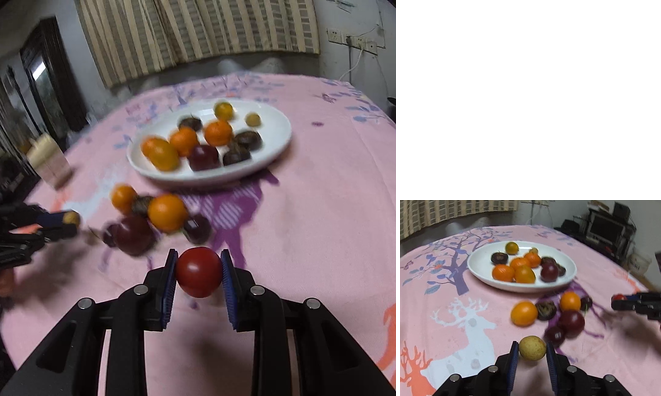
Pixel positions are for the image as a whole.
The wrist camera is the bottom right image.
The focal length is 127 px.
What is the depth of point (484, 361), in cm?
14.3
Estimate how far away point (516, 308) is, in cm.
17.4
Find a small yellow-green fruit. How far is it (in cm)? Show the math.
Location: (532, 348)
Edge pixels: (532, 335), (532, 361)
Span in pixels = 361 - 335 = 26 px
Real span ≈ 2.5 cm
Depth = focal length * real span / span in pixels = 127 * 2.5 / 26 = 12.2 cm
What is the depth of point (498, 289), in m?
0.228
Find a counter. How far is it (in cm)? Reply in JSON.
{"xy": [606, 277], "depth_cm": 33.4}
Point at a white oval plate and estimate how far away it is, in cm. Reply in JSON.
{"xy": [480, 264], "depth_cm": 27.0}
